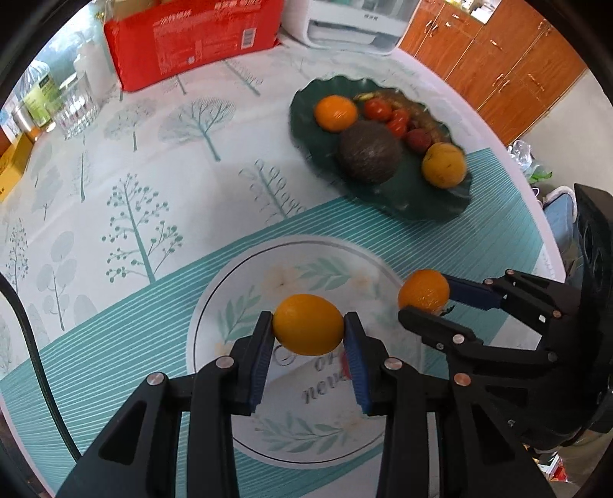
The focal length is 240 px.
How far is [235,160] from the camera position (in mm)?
213

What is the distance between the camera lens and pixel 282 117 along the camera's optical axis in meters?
0.242

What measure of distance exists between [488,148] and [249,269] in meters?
0.502

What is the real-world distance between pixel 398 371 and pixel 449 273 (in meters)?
0.191

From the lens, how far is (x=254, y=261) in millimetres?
187

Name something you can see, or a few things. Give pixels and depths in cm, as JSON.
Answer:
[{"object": "tabletop", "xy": [114, 161], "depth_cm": 18.9}]

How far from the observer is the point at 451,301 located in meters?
0.211

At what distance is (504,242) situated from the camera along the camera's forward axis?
0.846ft

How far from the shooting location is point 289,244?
0.197 meters

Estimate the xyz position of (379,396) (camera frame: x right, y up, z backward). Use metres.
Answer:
(0.025, -0.047, -0.067)

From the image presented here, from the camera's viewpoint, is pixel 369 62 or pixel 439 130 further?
pixel 369 62

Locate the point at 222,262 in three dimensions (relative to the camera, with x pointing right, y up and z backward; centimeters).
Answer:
(-6.7, -0.2, -18.2)

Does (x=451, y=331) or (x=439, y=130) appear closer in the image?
(x=451, y=331)

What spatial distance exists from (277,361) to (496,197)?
399 mm

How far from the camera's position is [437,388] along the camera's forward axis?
0.218 feet

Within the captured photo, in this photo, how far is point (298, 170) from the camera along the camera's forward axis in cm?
22.1

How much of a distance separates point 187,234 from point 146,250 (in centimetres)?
4.1

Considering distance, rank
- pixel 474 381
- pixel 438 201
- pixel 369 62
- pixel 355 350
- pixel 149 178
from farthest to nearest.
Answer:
pixel 369 62, pixel 438 201, pixel 149 178, pixel 355 350, pixel 474 381
